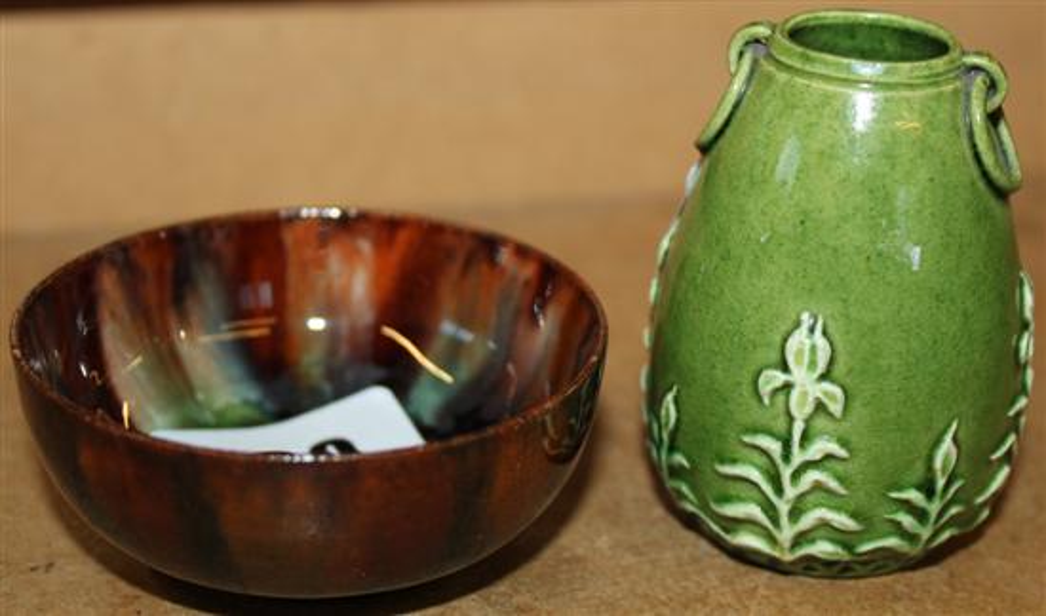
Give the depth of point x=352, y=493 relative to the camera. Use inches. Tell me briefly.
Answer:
Depth: 17.8 in.
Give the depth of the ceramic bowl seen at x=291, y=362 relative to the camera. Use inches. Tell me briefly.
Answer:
Depth: 22.4 in.
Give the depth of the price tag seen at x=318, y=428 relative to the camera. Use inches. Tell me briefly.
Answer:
Depth: 21.9 in.
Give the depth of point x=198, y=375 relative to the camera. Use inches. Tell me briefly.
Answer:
Depth: 22.0 in.
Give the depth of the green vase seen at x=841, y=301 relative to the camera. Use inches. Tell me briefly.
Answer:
Depth: 19.0 in.
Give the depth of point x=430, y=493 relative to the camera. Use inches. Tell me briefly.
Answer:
Depth: 18.0 in.
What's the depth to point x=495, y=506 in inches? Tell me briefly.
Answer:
I'd estimate 18.6 in.
